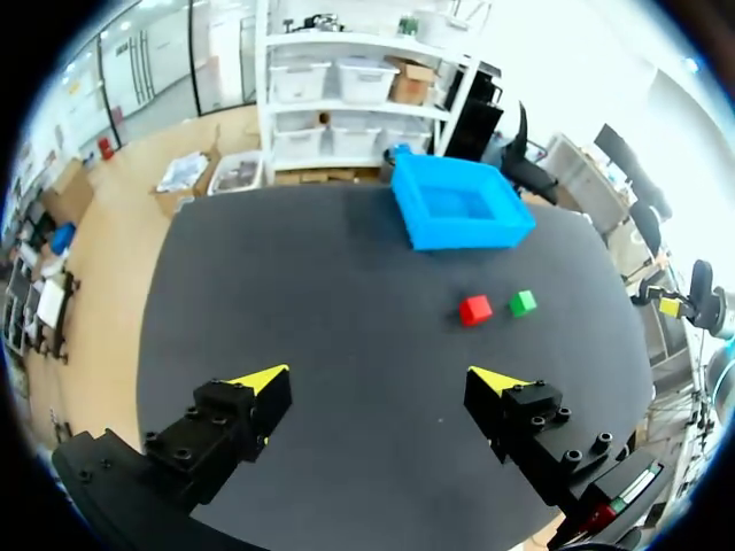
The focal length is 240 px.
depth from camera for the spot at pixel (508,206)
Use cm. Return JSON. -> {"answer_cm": 40.8}
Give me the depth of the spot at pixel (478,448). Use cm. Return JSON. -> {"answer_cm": 23.2}
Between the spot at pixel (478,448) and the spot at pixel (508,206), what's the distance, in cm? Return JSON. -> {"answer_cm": 41.8}
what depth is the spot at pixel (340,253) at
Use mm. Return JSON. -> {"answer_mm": 340}
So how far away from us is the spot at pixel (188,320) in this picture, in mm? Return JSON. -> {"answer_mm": 238}
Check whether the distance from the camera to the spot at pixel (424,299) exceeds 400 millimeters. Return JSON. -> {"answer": false}
